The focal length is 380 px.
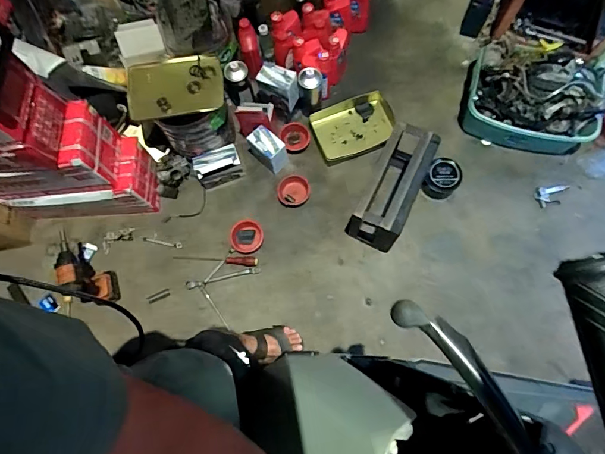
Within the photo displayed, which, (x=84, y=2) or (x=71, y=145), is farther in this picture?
(x=84, y=2)

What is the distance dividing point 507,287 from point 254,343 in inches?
36.18

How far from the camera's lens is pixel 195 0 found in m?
1.158

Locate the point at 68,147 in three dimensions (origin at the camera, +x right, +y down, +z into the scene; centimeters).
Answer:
(-67.7, -22.8, 109.3)

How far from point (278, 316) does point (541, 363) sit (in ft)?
2.935

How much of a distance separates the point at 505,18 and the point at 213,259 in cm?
141.0

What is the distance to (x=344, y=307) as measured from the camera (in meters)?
1.320

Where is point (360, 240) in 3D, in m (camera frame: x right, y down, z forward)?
(0.212, 0.051, 1.378)

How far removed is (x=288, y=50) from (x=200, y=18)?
33.7 centimetres

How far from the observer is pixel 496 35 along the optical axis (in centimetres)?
145.9

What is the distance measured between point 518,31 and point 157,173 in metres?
1.512

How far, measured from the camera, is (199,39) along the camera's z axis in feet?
4.255

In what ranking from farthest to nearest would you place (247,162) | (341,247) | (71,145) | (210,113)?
1. (247,162)
2. (341,247)
3. (210,113)
4. (71,145)

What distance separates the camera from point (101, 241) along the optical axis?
1.436m

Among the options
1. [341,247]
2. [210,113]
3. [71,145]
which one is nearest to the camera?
[71,145]

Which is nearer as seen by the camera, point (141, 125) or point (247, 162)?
point (141, 125)

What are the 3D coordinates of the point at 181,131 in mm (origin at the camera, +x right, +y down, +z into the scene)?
(-403, -320, 1260)

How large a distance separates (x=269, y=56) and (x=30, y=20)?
2.669 ft

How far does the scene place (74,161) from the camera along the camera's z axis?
3.548 feet

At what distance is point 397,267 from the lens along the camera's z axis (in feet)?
4.290

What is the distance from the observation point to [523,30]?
1456 mm

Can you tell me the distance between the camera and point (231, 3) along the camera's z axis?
137.9cm

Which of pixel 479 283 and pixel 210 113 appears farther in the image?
pixel 479 283
